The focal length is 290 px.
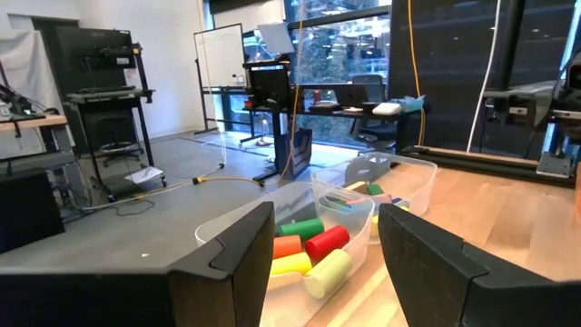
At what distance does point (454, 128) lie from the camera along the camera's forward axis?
110.05 inches

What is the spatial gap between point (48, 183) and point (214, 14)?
11.328ft

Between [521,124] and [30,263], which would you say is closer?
[521,124]

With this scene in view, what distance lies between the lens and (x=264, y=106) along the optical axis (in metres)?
2.554

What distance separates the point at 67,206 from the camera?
2.506m

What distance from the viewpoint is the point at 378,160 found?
0.677 metres

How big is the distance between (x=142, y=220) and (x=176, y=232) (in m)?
0.414

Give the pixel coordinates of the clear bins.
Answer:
[309,250]

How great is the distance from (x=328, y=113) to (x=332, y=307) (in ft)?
6.730

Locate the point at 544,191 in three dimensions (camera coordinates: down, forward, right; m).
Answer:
(0.047, 0.564, 0.488)

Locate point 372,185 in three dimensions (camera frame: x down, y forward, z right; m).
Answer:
(0.038, 0.588, 0.159)

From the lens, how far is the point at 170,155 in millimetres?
4121

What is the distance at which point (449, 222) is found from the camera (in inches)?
18.65

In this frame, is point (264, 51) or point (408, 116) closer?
point (408, 116)

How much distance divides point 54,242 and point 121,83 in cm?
144.5

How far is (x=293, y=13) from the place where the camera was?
3531 millimetres

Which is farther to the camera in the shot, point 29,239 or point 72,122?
point 72,122

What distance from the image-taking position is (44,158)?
222.4 cm
